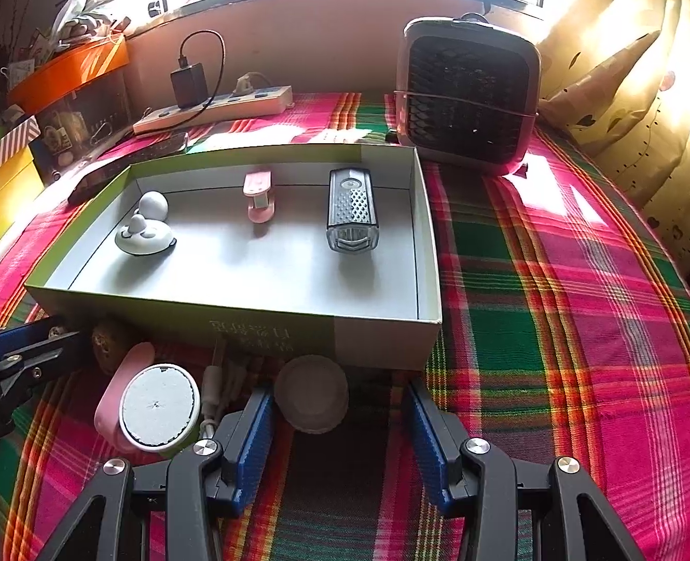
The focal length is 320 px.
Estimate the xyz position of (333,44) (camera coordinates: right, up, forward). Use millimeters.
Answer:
(-17, 409, 442)

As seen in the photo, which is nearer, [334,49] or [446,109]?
[446,109]

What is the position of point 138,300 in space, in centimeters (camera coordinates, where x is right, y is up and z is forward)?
(-8.7, -0.7, 11.4)

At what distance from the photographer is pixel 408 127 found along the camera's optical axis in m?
0.245

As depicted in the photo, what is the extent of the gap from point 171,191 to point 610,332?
13.47 inches

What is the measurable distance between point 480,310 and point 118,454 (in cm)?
19.1

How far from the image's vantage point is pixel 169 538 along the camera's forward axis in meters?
0.040

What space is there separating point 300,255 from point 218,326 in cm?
7.3

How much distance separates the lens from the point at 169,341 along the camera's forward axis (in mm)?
137

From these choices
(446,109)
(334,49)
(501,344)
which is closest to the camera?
(501,344)

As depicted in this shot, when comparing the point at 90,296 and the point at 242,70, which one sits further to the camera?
the point at 242,70

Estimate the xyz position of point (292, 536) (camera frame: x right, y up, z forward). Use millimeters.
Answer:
(-18, -91, 86)

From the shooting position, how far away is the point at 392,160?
21.1 centimetres

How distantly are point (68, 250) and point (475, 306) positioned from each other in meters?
0.270

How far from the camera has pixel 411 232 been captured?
7.56 inches

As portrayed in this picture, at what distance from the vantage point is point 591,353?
13.2 cm

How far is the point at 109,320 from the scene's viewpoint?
0.406 feet

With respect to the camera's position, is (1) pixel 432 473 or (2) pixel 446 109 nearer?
(1) pixel 432 473

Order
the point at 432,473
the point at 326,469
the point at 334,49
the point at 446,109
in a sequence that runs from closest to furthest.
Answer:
the point at 432,473, the point at 326,469, the point at 446,109, the point at 334,49

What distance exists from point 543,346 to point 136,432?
181 millimetres

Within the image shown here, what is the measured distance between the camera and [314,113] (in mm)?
379

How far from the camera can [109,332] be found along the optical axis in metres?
0.117

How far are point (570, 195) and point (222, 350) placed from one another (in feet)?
1.040
